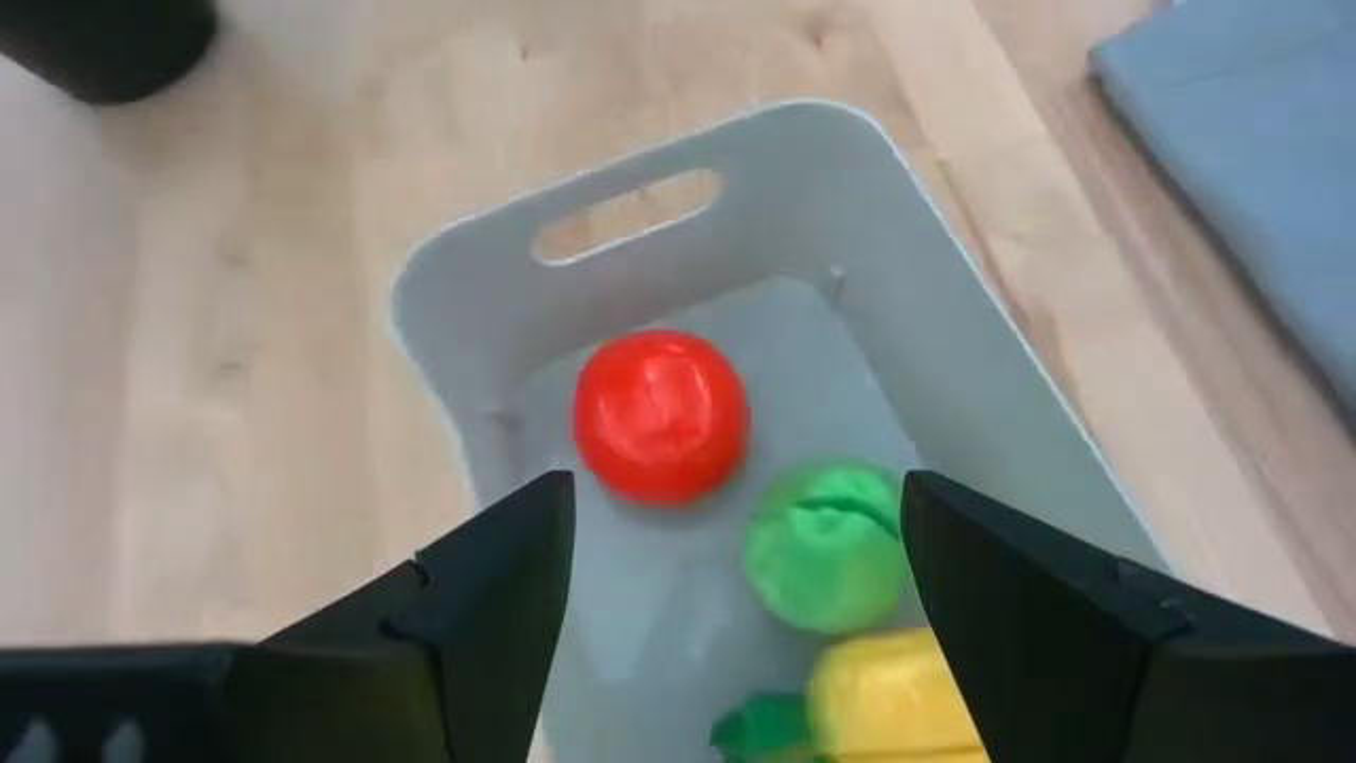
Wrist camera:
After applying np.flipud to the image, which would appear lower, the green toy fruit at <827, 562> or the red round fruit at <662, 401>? The red round fruit
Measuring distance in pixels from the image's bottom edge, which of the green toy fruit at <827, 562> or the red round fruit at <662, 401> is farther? The red round fruit
